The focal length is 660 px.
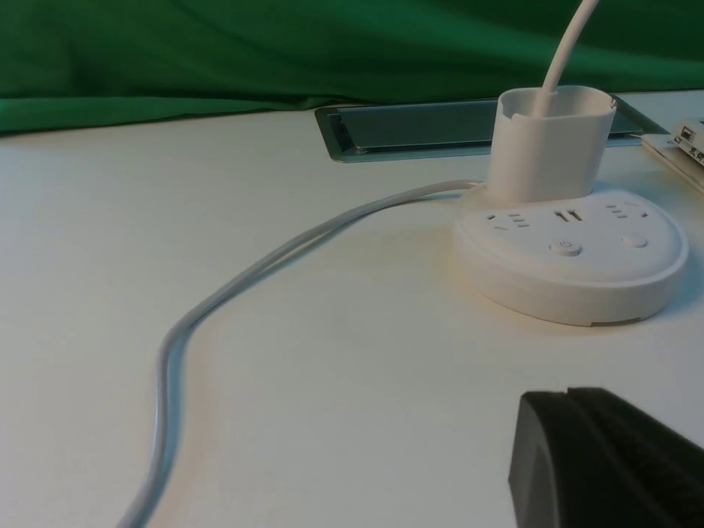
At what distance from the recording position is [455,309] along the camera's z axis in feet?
1.245

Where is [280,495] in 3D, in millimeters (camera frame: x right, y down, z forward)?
(-30, 97, 275)

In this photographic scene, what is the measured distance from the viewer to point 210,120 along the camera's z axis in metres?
0.591

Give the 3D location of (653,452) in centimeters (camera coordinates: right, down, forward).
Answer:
(4.4, 2.7, 9.9)

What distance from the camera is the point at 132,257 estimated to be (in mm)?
417

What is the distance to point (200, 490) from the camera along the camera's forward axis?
0.908ft

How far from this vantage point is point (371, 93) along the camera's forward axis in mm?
632

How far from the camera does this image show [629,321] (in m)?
0.366

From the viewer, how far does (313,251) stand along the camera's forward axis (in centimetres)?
42.4

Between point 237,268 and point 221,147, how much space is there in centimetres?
17.3

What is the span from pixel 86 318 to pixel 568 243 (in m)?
0.271

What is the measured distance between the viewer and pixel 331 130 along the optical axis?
57.7 cm

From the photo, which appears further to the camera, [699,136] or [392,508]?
[699,136]

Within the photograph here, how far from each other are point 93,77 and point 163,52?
67mm

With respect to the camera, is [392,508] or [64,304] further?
[64,304]

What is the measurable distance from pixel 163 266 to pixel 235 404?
0.130 meters

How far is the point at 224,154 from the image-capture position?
0.537 m

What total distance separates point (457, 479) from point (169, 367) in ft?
0.506

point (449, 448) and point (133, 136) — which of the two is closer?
point (449, 448)

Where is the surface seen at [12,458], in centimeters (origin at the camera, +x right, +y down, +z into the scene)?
(-15.1, 8.7, 28.7)

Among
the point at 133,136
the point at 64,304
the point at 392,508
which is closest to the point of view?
the point at 392,508

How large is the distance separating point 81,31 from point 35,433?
14.75 inches

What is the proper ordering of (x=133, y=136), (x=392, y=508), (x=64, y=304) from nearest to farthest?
(x=392, y=508) < (x=64, y=304) < (x=133, y=136)
